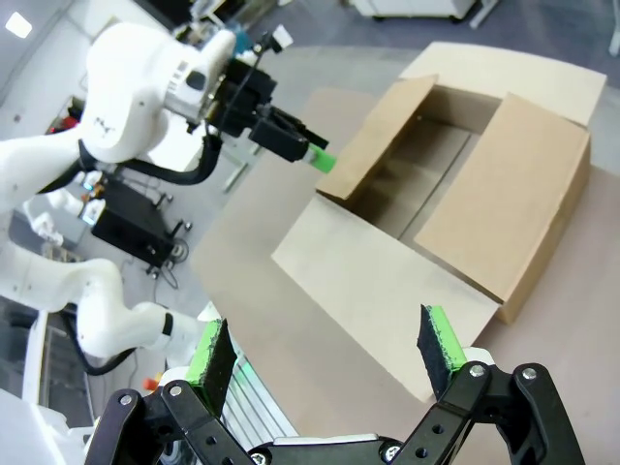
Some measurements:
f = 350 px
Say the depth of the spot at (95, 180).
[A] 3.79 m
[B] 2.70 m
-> B
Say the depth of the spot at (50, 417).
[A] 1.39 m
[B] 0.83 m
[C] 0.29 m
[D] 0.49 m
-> B
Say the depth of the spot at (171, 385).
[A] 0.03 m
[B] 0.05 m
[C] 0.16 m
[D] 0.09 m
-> D
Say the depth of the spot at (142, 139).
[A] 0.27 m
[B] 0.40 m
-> B
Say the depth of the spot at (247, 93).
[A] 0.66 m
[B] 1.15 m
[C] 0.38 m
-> C
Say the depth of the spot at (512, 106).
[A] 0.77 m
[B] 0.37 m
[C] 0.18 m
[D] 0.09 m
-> B
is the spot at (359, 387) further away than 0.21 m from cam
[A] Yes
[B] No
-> A
